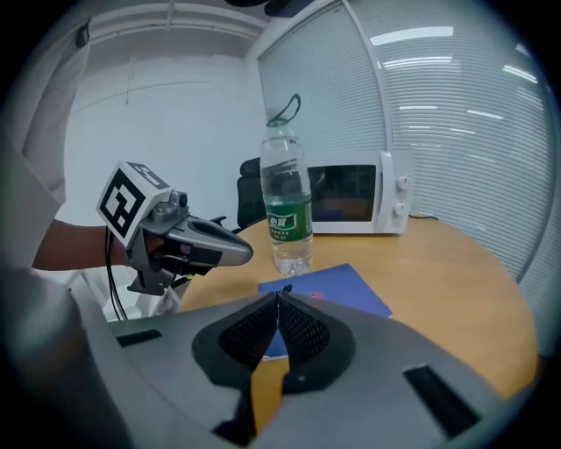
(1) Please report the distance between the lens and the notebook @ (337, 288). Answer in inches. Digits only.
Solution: 9.0
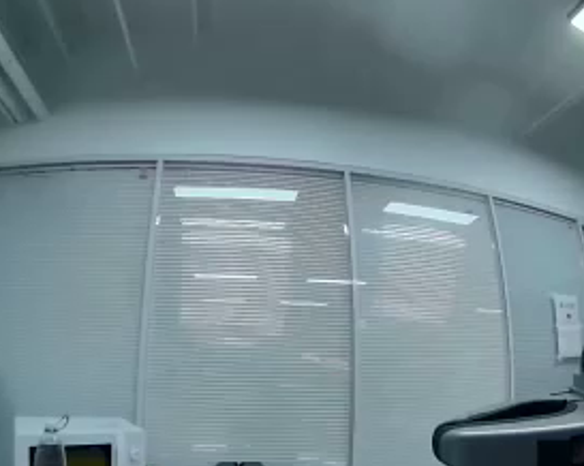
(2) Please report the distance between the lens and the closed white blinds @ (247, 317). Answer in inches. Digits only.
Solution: 61.9
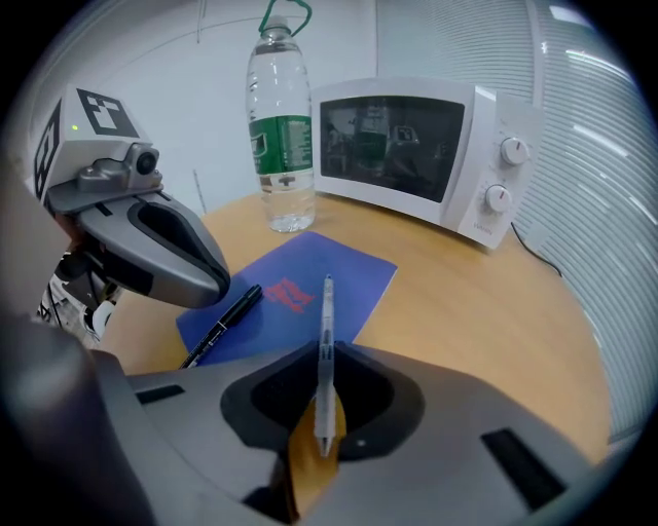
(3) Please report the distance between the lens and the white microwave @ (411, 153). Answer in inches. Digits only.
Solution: 8.2
